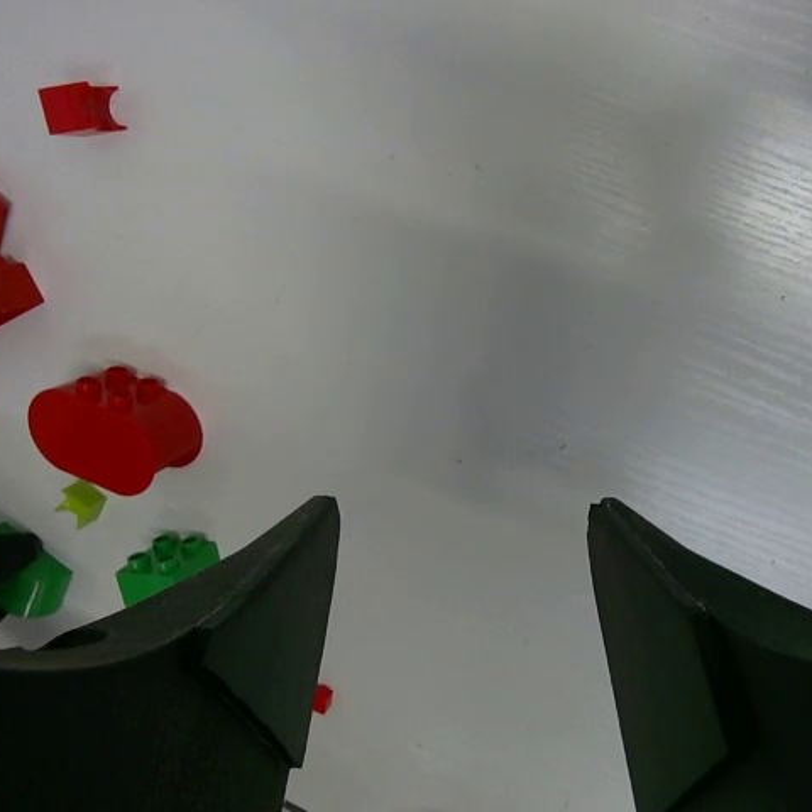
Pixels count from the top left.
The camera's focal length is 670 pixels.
A gripper heading camera-left to come level with the green brick near (175,557) halts here. Which error is this, stopped short or overshot?
Stopped short

Were the tiny yellow-green brick near (83,499) moved across to the gripper's other side, would it appear left of the gripper in the image?
No

To get the tiny yellow-green brick near (83,499) more centred, should the arm rotate the camera a bit right?
No

